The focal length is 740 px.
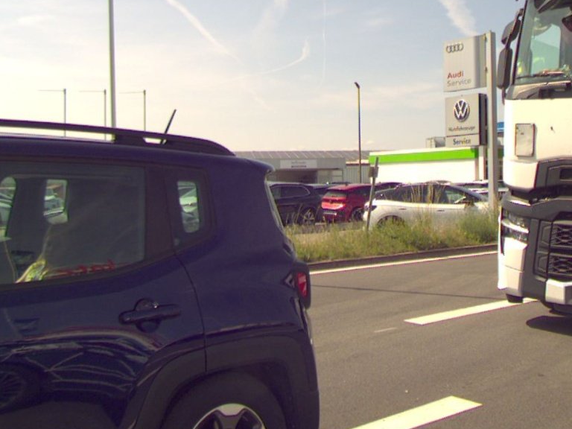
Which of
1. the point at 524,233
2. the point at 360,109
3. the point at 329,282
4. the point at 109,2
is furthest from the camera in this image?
the point at 360,109

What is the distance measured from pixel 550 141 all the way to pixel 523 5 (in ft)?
4.98

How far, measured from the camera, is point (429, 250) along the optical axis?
13211 millimetres

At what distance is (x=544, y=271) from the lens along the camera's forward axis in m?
7.01

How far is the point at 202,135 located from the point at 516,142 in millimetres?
4671

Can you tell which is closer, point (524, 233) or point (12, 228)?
point (12, 228)

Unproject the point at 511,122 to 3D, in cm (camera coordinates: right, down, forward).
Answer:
(222, -88, 724)

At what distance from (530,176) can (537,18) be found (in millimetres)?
1631

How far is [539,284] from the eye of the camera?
700cm

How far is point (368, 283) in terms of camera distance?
9978 mm

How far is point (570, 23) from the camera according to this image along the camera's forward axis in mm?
7791

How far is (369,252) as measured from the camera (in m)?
12.5

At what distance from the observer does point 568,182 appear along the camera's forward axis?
6877 mm

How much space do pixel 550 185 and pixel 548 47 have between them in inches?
66.9

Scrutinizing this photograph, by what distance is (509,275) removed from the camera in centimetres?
730

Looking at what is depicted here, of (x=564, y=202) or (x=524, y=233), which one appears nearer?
(x=564, y=202)

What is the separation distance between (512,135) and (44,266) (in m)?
4.98

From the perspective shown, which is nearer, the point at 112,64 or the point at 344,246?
the point at 112,64

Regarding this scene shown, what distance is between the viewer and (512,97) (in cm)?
721

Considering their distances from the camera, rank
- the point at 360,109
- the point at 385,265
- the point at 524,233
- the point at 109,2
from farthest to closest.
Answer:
the point at 360,109, the point at 385,265, the point at 109,2, the point at 524,233

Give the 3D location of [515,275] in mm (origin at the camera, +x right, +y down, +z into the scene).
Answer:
(2237, 566, 7246)

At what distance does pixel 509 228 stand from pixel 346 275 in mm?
3674

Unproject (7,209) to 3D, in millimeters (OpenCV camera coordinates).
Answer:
(-981, -18, 2616)
